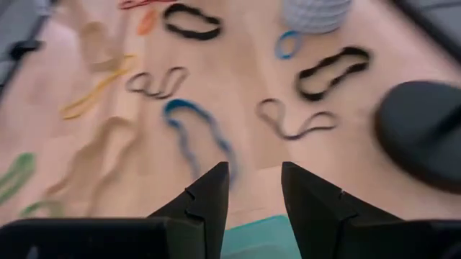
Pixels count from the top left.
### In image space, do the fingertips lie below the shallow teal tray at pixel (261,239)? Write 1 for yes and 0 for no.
0.

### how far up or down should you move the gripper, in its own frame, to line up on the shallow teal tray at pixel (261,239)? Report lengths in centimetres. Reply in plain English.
The up/down move of the end effector in its own frame that lines it up with the shallow teal tray at pixel (261,239) is 13.1cm down.

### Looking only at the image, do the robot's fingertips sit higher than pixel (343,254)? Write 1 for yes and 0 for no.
1.

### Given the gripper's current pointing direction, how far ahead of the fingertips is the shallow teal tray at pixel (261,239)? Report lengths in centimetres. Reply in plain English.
Ignoring sideways offset, the shallow teal tray at pixel (261,239) is ahead of the fingertips along the gripper's pointing direction by 8.6cm.

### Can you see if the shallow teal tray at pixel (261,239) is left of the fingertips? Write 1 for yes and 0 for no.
0

